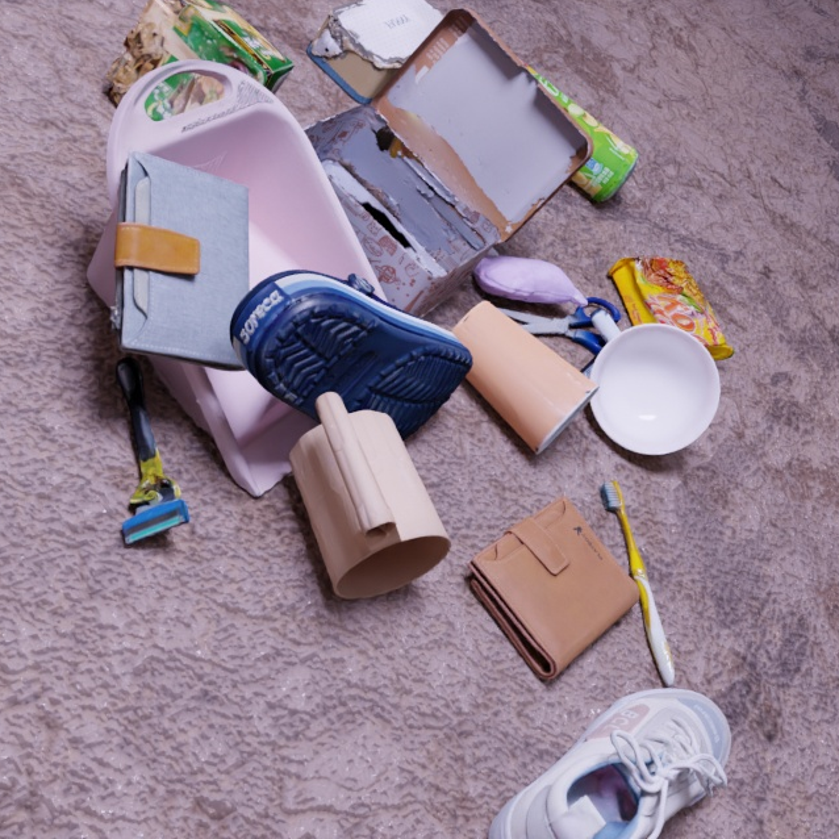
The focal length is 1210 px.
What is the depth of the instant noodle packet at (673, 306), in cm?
125.6
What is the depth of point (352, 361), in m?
0.808
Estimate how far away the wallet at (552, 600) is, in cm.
92.8
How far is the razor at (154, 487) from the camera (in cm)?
79.2
